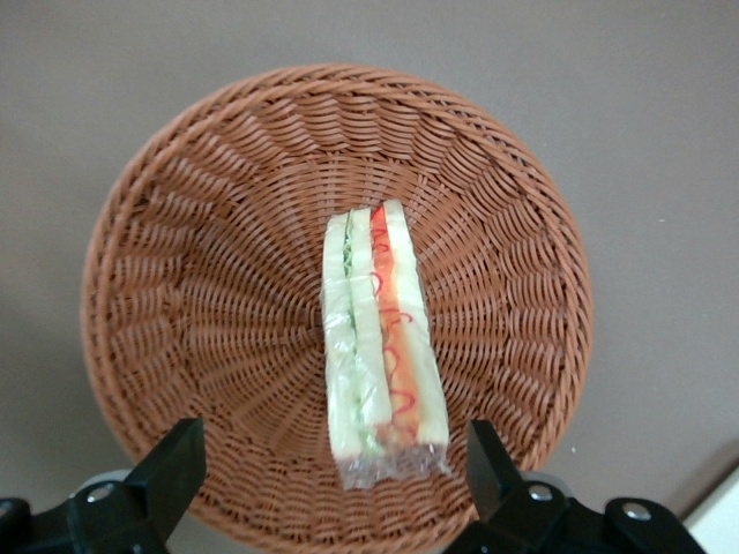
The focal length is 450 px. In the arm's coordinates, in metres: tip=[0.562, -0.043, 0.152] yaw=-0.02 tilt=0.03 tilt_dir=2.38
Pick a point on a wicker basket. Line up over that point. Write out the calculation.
Wicker basket: pixel (201, 311)
Where the gripper would land: (346, 390)
Offset right in the picture ≈ -0.104 m
Offset up in the picture ≈ 0.015 m
Picture right, in the arm's axes = (cos(yaw), sin(yaw)) = (cos(-0.02), sin(-0.02)) = (1.000, -0.020)
Picture up, in the arm's axes = (-sin(yaw), cos(yaw)) = (0.020, 1.000)
Move = offset right × picture right + offset up × picture up = -0.104 × (1.000, -0.020) + 0.015 × (0.020, 1.000) = (-0.104, 0.017) m
Goal = tip + move = (0.562, -0.043) + (-0.104, 0.017) = (0.458, -0.026) m
Length of the move = √((-0.104)² + 0.017²) = 0.105 m
Lined up before the move (within 0.02 m)? 0.105 ≥ 0.02, so no
